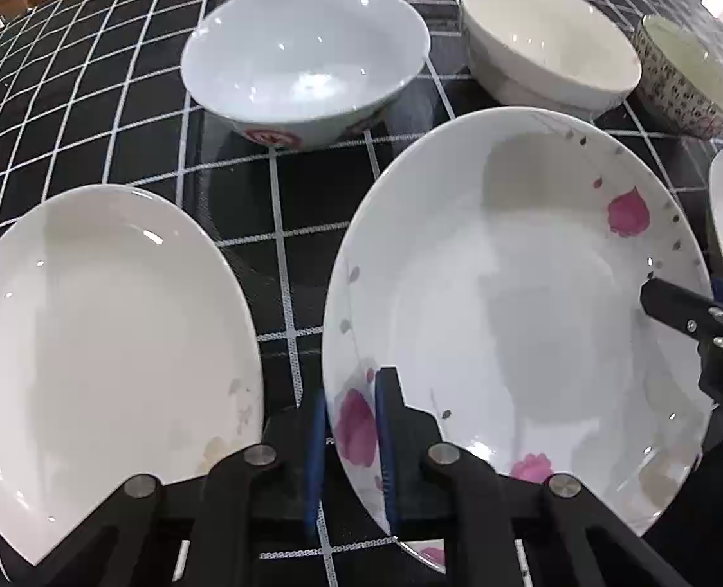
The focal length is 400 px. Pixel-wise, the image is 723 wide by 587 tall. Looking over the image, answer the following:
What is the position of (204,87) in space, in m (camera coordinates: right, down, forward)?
(-0.068, -0.089, 0.145)

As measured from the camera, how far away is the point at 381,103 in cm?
13.9

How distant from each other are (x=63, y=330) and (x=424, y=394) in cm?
16.6

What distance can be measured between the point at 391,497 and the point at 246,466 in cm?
3.0

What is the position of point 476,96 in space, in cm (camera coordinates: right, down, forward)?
(7.0, -11.6, 20.7)

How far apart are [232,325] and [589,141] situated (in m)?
0.165

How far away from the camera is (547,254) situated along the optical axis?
0.159 metres

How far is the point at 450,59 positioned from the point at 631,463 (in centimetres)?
25.0

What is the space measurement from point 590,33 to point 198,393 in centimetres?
29.7

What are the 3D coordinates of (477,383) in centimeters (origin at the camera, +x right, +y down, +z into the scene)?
(4.5, 3.5, 14.4)

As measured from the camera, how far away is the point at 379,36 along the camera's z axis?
0.171 m

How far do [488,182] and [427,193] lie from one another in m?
0.031

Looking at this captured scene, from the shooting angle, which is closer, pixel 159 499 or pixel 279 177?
pixel 159 499

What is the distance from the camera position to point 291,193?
0.183m

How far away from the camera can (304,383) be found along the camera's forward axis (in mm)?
157

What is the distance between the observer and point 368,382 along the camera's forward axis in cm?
12.5

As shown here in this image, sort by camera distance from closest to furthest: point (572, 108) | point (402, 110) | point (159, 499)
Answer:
point (159, 499)
point (572, 108)
point (402, 110)

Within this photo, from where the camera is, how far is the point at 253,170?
0.186 metres

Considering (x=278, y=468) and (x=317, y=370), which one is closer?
(x=278, y=468)

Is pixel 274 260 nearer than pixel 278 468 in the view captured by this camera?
No

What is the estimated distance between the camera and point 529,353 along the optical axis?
150 millimetres

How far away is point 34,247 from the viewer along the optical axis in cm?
13.7

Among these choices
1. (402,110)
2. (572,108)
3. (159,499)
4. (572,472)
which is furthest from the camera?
(402,110)
